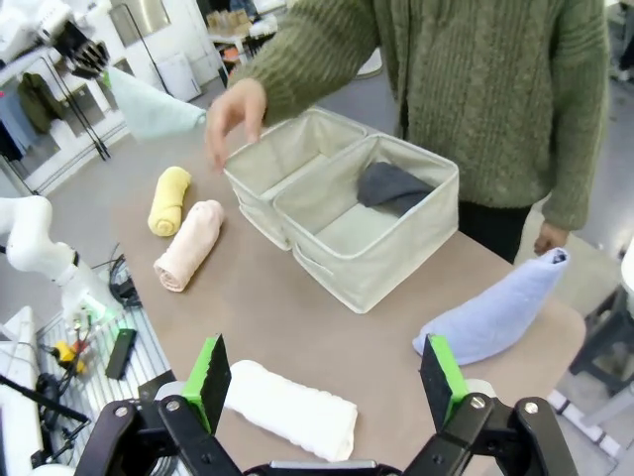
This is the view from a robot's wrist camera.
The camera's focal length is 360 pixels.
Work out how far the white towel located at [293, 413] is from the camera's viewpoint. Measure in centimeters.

45.9 centimeters

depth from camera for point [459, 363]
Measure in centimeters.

50.1 centimeters

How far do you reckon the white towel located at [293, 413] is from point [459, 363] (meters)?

0.258 meters

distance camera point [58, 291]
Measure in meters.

2.307 meters

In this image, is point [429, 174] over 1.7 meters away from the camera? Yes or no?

no

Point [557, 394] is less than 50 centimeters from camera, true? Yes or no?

no

